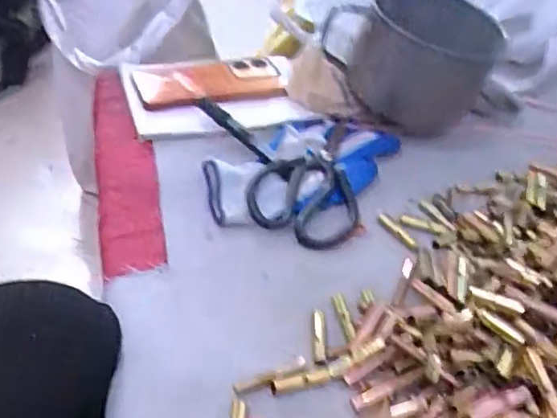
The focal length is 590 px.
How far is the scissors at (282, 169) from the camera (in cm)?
56.5
